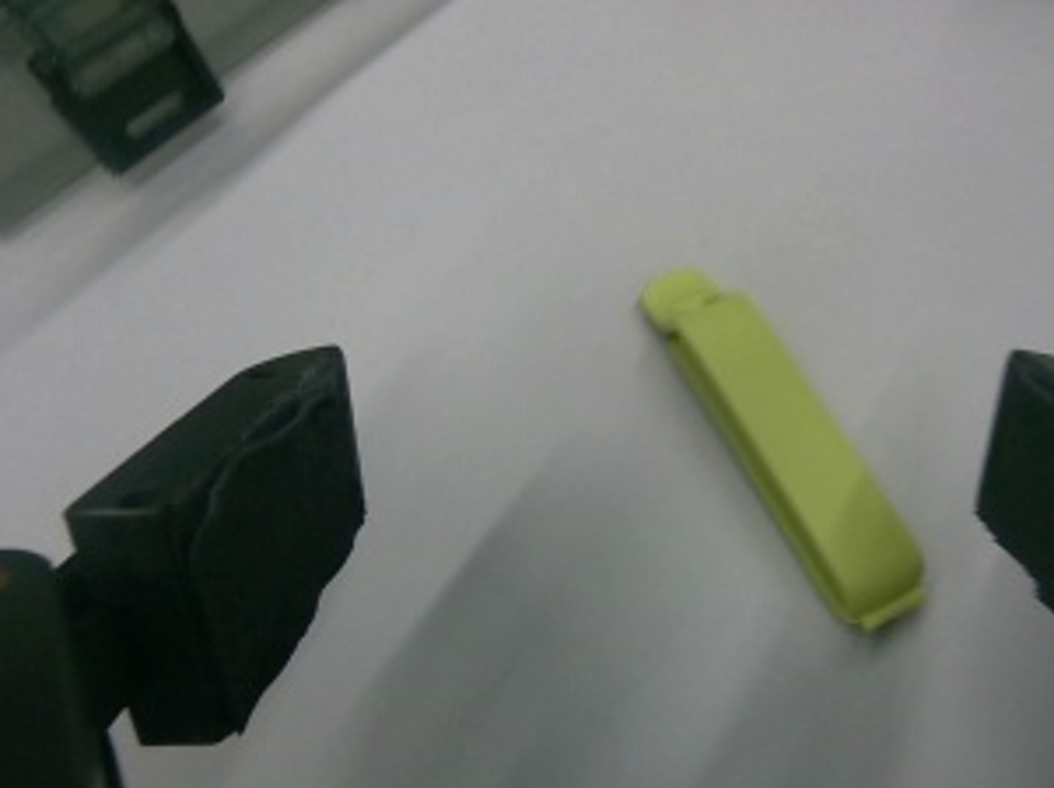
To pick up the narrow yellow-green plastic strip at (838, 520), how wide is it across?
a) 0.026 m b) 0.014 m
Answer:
b) 0.014 m
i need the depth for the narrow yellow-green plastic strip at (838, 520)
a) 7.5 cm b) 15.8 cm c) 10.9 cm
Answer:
c) 10.9 cm
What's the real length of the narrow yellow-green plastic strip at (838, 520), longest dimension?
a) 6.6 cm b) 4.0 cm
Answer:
a) 6.6 cm
